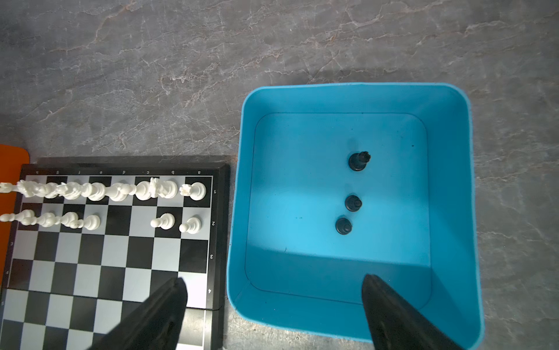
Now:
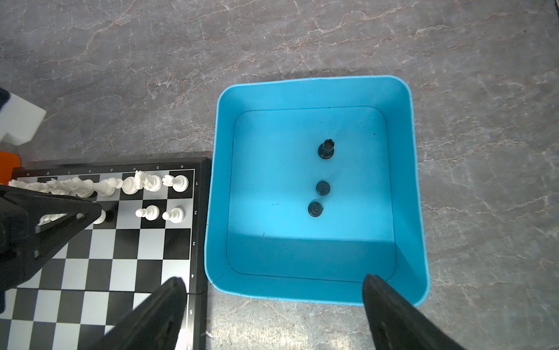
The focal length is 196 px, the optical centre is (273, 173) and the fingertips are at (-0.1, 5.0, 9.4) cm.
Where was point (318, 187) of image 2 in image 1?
[348, 202]
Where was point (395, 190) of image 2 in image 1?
[435, 209]
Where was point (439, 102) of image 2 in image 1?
[489, 112]
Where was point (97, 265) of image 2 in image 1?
[110, 273]
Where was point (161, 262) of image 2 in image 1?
[177, 275]
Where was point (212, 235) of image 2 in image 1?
[233, 249]
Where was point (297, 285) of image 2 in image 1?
[322, 310]
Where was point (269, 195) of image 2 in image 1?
[293, 208]
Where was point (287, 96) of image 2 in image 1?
[318, 99]
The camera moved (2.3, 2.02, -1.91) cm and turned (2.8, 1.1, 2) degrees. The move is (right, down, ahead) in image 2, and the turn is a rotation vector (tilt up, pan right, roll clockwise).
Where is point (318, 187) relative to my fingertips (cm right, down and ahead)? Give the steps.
Match in image 1: (348, 202)
Lens distortion: small
Without the rotation = (348, 202) rotated by (-2.8, -1.1, -2) degrees = (345, 209)
Parallax in x = 345 − 318 = 27 px
Pixels from centre = 345 − 273 = 72 px
Depth = (focal length × move right − pixels from centre × move ahead) / parallax = (196 × 2.3 − 72 × (-1.91)) / 27 = (450.8 − (-137.52)) / 27 = 588.32 / 27 = 21.8 cm
Right of the camera = (x − centre x) × depth / focal length = (318 − 273) × 21.8 / 196 = 5.0 cm
Down from the camera = (y − centre y) × depth / focal length = (187 − 173) × 21.8 / 196 = 1.6 cm
From the fingertips = (right, down, depth) − fingertips = (5.0, 1.6, 21.8) − (-0.1, 5.0, 9.4) = (5.1, -3.4, 12.4) cm
Between the fingers? no
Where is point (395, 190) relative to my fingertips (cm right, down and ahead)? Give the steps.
Match in image 1: (435, 209)
Lens distortion: small
Without the rotation = (435, 209) rotated by (-2.8, -1.1, -2) degrees = (432, 213)
Parallax in x = 432 − 395 = 37 px
Pixels from centre = 432 − 273 = 159 px
Depth = (focal length × move right − pixels from centre × move ahead) / parallax = (196 × 2.3 − 159 × (-1.91)) / 37 = (450.8 − (-303.69)) / 37 = 754.49 / 37 = 20.4 cm
Right of the camera = (x − centre x) × depth / focal length = (395 − 273) × 20.4 / 196 = 12.7 cm
Down from the camera = (y − centre y) × depth / focal length = (190 − 173) × 20.4 / 196 = 1.8 cm
From the fingertips = (right, down, depth) − fingertips = (12.7, 1.8, 20.4) − (-0.1, 5.0, 9.4) = (12.8, -3.2, 11.0) cm
Between the fingers? no
